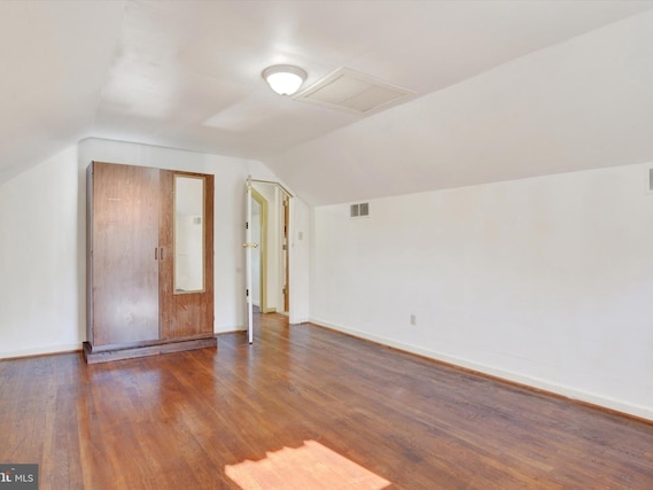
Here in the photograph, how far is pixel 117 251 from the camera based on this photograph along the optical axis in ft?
13.6

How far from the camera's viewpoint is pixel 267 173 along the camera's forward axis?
5.83m

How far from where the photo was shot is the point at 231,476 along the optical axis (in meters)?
2.06

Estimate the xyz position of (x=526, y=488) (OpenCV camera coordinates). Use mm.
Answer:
(1034, 1259, 1973)

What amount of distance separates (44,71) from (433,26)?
83.2 inches

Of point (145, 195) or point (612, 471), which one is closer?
point (612, 471)

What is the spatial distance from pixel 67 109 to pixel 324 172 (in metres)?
2.89

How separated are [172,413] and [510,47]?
134 inches

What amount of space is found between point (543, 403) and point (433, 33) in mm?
2840

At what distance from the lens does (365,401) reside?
3.07 metres

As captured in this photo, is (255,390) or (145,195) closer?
(255,390)

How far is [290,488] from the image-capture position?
1979mm

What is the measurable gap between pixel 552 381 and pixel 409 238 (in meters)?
2.01

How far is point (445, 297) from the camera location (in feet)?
13.5

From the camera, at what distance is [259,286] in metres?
7.07

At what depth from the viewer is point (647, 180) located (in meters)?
2.74

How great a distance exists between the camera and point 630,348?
9.20 feet

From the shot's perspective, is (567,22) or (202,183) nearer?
(567,22)

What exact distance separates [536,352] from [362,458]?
198 cm

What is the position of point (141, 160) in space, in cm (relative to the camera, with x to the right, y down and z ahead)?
(-233, -107, 481)

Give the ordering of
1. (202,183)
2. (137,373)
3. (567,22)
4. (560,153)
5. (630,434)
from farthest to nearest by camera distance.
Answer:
(202,183)
(137,373)
(560,153)
(630,434)
(567,22)

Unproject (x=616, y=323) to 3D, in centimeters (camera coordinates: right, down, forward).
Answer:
(219, 59, 288)

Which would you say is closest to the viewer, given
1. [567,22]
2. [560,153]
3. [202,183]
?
[567,22]
